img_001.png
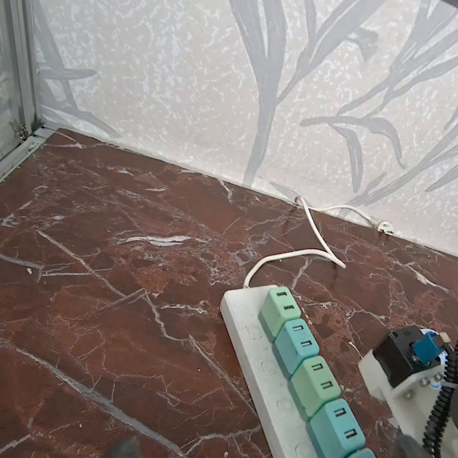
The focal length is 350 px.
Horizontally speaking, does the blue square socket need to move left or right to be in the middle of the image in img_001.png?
Left
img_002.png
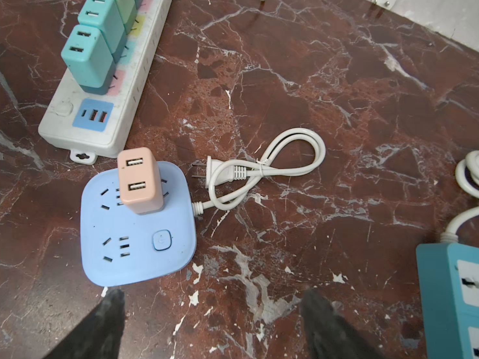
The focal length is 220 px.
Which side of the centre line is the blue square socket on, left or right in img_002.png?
Left
